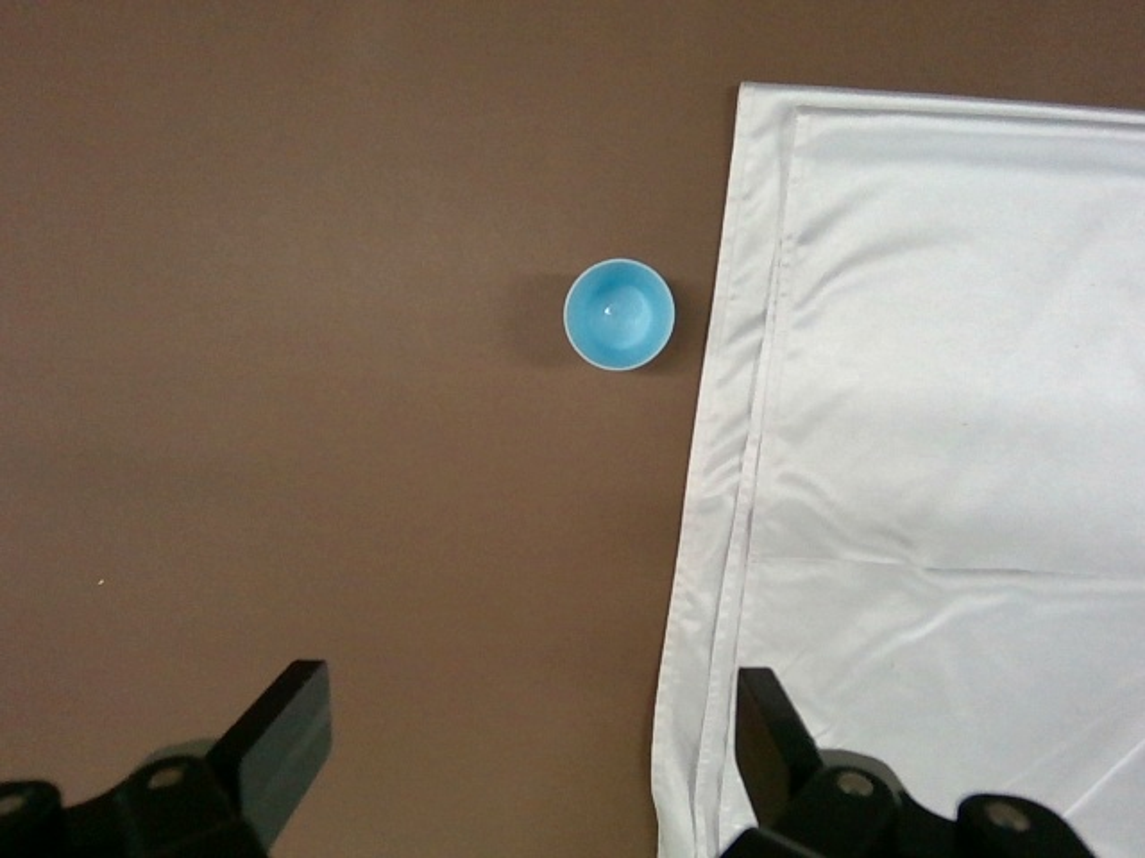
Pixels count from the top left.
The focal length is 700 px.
> The blue cup: how wide in centimeters? Tell me briefly.
8.3 cm, roughly.
> Calculate the distance from the cloth seen at 913,535 to the blue cup seen at 618,304. [centimeters] Tell me briefly.
31.0 cm or so.
